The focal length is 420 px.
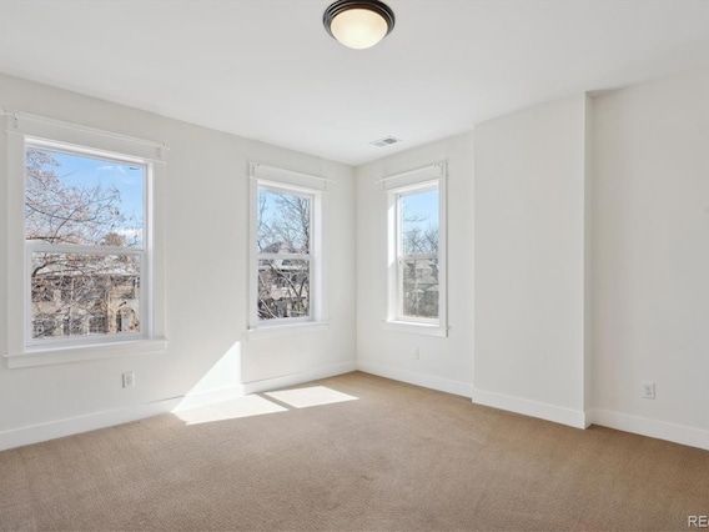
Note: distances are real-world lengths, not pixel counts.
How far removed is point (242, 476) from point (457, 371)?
2.50 metres

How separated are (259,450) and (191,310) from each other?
1.61 m

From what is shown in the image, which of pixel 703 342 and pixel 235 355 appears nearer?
pixel 703 342

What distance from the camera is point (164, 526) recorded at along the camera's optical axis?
84.2 inches

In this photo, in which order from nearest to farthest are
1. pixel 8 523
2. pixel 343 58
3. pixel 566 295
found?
pixel 8 523 < pixel 343 58 < pixel 566 295

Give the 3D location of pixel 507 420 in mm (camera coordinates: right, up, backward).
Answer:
(1307, -1315, -3537)

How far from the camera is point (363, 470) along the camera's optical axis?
8.83 feet

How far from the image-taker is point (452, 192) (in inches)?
175

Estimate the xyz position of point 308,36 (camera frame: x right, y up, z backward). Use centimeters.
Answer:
(-28, 142, -261)

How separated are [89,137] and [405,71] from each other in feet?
8.46

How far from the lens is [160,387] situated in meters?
3.83

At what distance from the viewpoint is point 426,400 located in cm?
416

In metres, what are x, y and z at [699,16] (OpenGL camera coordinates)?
(1.97, 1.42, -2.32)

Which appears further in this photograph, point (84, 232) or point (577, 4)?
point (84, 232)

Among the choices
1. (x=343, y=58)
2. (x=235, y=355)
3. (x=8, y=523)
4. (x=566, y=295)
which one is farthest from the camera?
(x=235, y=355)

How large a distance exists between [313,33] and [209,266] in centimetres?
246

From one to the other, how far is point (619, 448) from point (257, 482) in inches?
97.4

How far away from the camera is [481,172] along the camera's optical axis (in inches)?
159

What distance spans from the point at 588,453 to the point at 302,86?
339cm

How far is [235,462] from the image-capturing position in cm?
283

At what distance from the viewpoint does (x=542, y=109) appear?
3572 millimetres

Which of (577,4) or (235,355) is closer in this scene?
(577,4)

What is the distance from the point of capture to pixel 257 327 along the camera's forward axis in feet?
14.9
